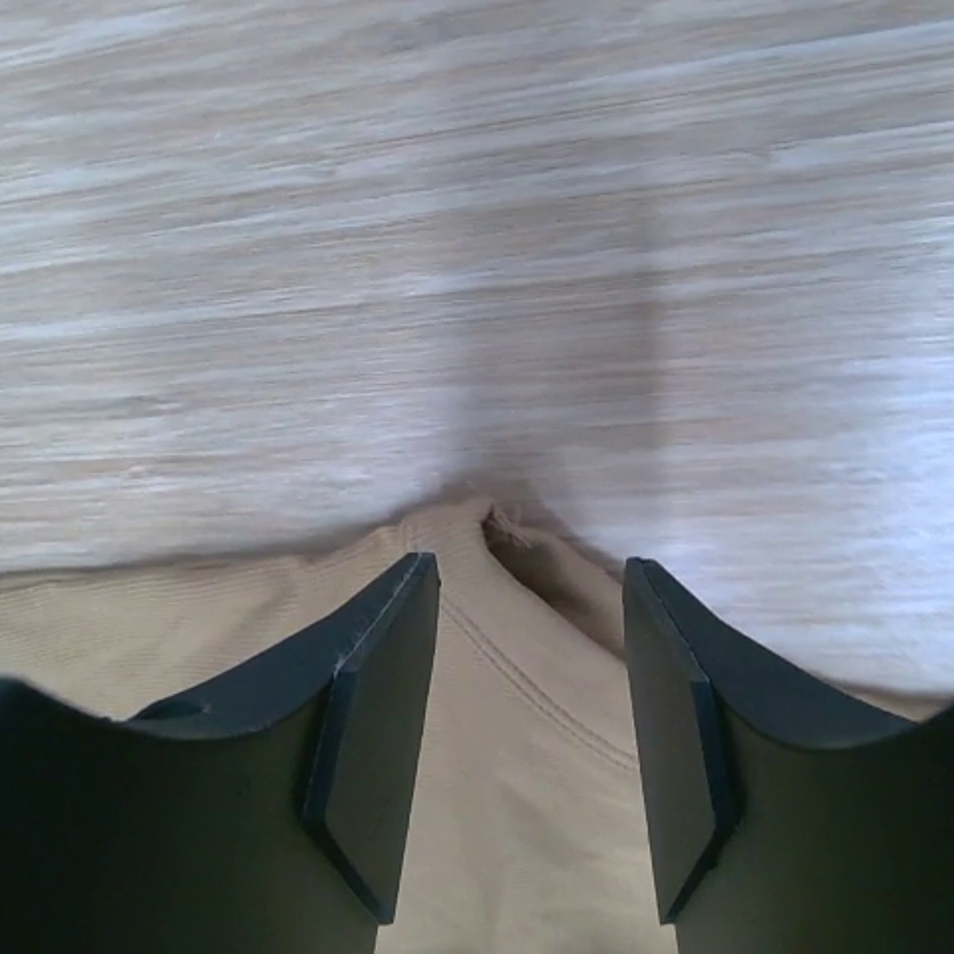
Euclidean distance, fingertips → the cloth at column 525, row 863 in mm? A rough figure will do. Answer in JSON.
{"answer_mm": 120}
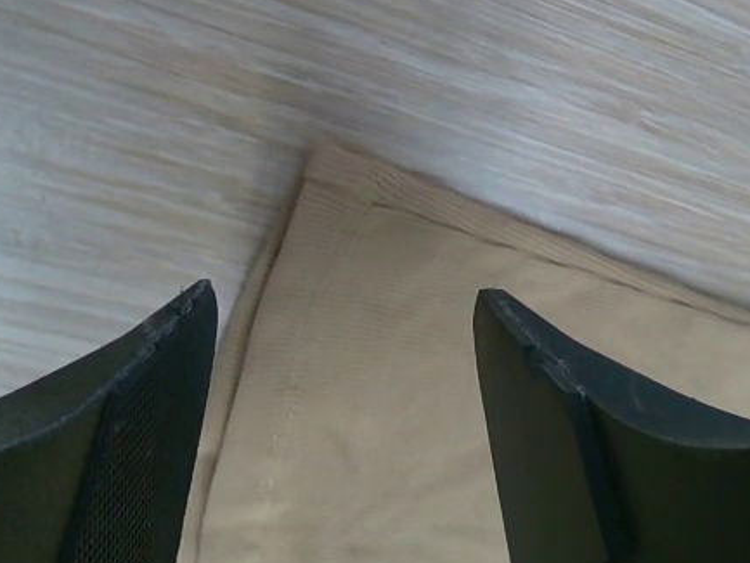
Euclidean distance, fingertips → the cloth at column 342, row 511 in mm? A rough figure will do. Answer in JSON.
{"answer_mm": 81}
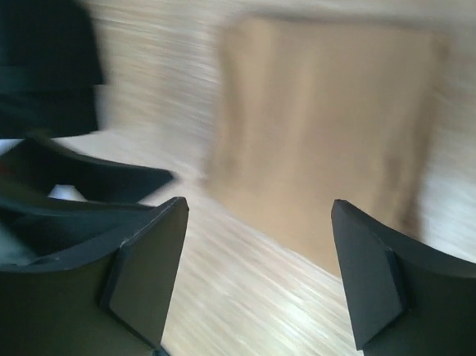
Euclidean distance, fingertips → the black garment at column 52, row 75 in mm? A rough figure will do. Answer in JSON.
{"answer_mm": 374}
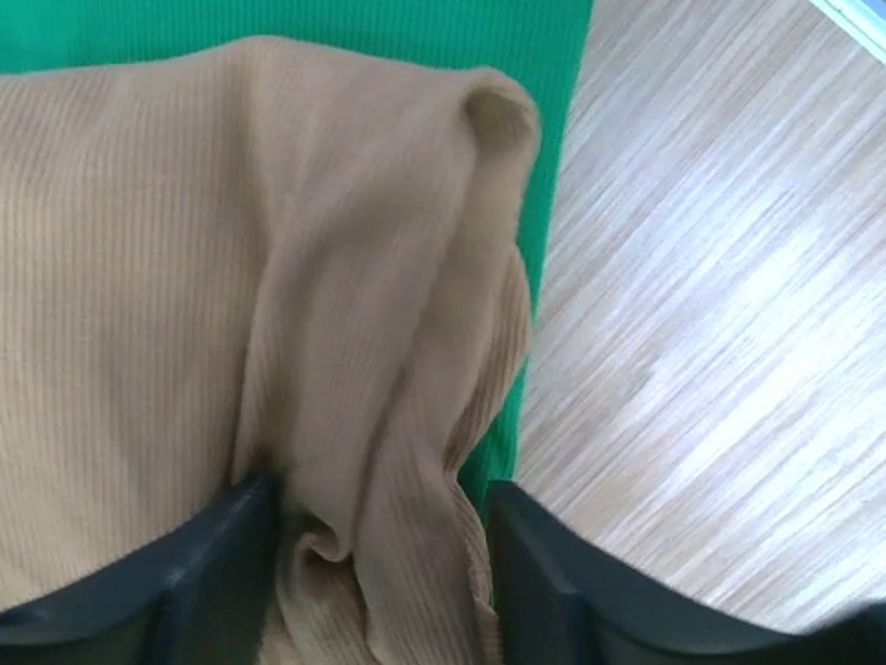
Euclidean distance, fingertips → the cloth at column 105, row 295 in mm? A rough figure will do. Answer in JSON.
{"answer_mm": 67}
